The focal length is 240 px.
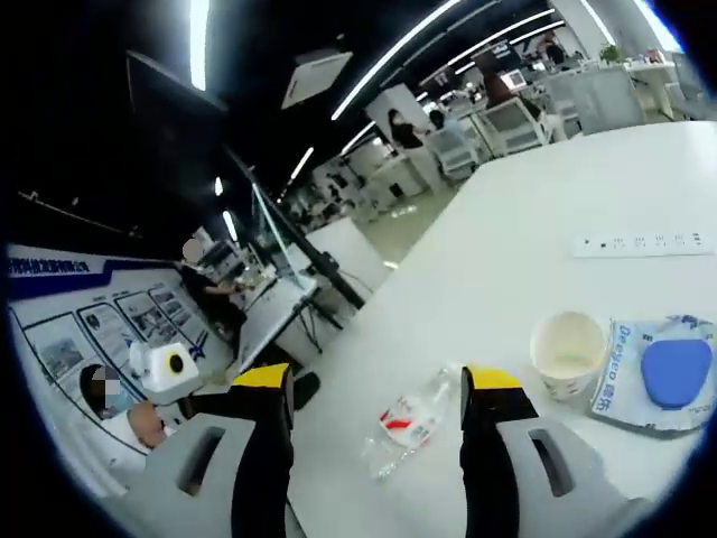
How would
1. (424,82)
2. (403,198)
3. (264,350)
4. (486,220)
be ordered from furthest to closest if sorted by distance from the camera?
(403,198) > (424,82) > (486,220) > (264,350)

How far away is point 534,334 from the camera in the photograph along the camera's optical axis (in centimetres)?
16.8

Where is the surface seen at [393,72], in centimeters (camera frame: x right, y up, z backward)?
(49.6, 437.1, -421.3)

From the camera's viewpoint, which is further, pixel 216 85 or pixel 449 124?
pixel 449 124

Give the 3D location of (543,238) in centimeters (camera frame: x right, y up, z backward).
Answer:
(31.3, 4.1, -35.0)

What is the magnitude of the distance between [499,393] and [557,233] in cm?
39.7

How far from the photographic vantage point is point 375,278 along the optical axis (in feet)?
7.055

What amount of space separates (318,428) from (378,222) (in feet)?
14.147

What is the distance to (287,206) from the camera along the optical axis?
4.898m

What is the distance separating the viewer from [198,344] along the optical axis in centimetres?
281.7

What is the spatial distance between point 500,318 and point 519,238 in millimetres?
193

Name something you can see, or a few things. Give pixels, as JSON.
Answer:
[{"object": "wall poster", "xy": [75, 328]}]

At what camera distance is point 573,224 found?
31.2cm

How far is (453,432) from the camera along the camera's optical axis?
0.210m

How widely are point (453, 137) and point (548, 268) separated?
2.594 meters

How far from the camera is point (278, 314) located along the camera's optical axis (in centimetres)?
49.2

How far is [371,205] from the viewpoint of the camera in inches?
193.16

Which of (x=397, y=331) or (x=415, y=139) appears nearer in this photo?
(x=397, y=331)
